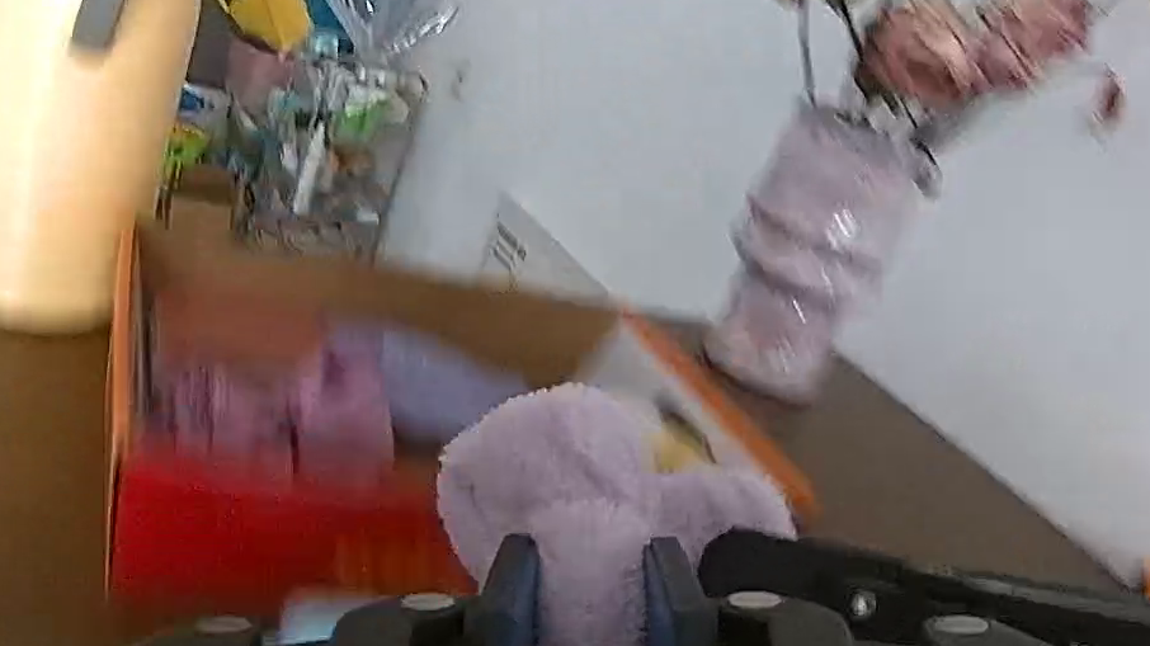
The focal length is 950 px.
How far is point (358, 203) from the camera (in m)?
2.239
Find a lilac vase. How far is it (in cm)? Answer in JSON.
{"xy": [837, 191], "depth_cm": 74.5}
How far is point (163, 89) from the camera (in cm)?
47.2
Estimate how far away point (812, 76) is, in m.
1.153
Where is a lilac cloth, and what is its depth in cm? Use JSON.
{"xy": [554, 466], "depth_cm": 16.0}
